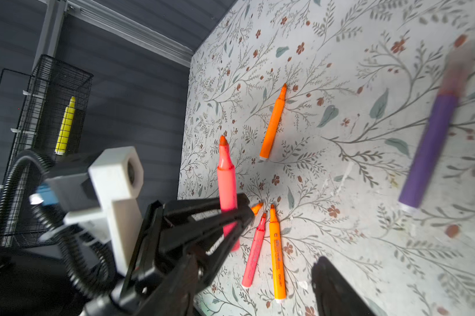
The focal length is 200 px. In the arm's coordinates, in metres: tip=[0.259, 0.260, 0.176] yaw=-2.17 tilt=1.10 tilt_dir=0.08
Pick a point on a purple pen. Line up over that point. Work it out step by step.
Purple pen: pixel (459, 62)
Going straight down, the gripper lands at: (381, 242)
Offset right in the picture: about 0.088 m
Offset up in the picture: about 0.139 m
Picture right, in the arm's axes = (cos(yaw), sin(yaw)) = (cos(-2.17), sin(-2.17)) = (-0.564, -0.826)
Picture up, in the arm's axes = (-sin(yaw), cos(yaw)) = (0.826, -0.564)
Move = offset right * picture right + offset up * picture up = 0.088 * (-0.564, -0.826) + 0.139 * (0.826, -0.564) = (0.065, -0.151) m
New position = tip + move = (0.259, 0.260) + (0.065, -0.151) = (0.324, 0.109) m
Length of the move = sqrt(0.065^2 + (-0.151)^2) = 0.164 m
Lined up already (within 0.02 m)? 0.164 >= 0.02, so no
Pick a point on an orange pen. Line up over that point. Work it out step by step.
Orange pen: pixel (280, 103)
Going straight down, the gripper lands at: (381, 242)
Offset right in the picture: about -0.107 m
Offset up in the picture: about 0.191 m
Picture right, in the arm's axes = (cos(yaw), sin(yaw)) = (cos(-2.17), sin(-2.17)) = (-0.564, -0.826)
Picture up, in the arm's axes = (-sin(yaw), cos(yaw)) = (0.826, -0.564)
Move = offset right * picture right + offset up * picture up = -0.107 * (-0.564, -0.826) + 0.191 * (0.826, -0.564) = (0.218, -0.019) m
New position = tip + move = (0.259, 0.260) + (0.218, -0.019) = (0.477, 0.241) m
Length of the move = sqrt(0.218^2 + (-0.019)^2) = 0.219 m
Lined up already (within 0.02 m)? 0.219 >= 0.02, so no
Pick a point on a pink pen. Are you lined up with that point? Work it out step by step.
Pink pen: pixel (260, 230)
Going straight down, the gripper lands at: (381, 242)
Offset right in the picture: about -0.169 m
Offset up in the picture: about 0.006 m
Picture right, in the arm's axes = (cos(yaw), sin(yaw)) = (cos(-2.17), sin(-2.17)) = (-0.564, -0.826)
Picture up, in the arm's axes = (-sin(yaw), cos(yaw)) = (0.826, -0.564)
Move = offset right * picture right + offset up * picture up = -0.169 * (-0.564, -0.826) + 0.006 * (0.826, -0.564) = (0.100, 0.136) m
New position = tip + move = (0.259, 0.260) + (0.100, 0.136) = (0.359, 0.396) m
Length of the move = sqrt(0.100^2 + 0.136^2) = 0.169 m
Lined up (within 0.02 m)? 0.169 >= 0.02, so no
